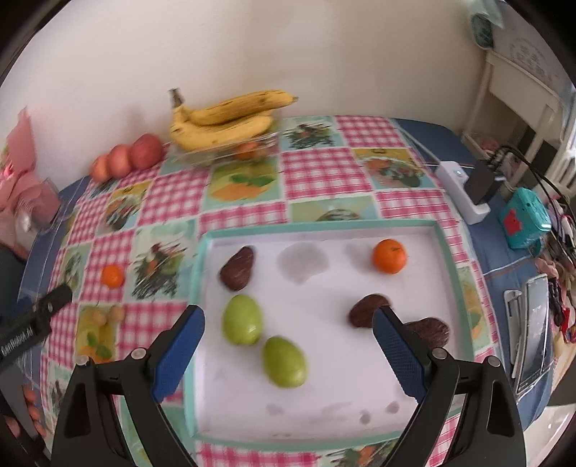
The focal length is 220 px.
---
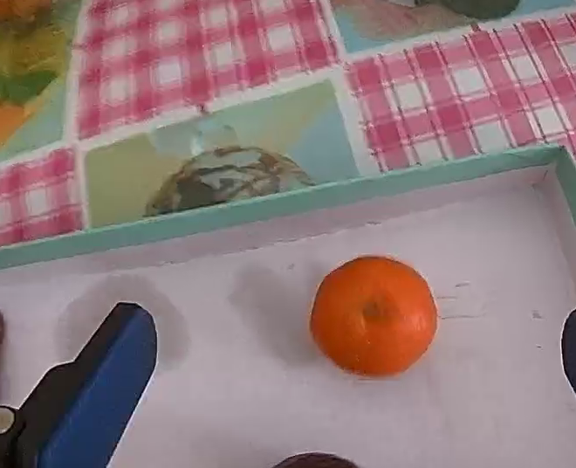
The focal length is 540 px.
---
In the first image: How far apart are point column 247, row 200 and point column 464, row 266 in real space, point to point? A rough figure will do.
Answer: 0.31 m.
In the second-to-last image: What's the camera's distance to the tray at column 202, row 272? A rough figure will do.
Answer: 0.23 m.
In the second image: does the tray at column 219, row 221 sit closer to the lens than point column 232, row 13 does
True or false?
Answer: True.
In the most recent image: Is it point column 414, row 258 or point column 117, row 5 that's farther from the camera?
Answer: Point column 117, row 5.
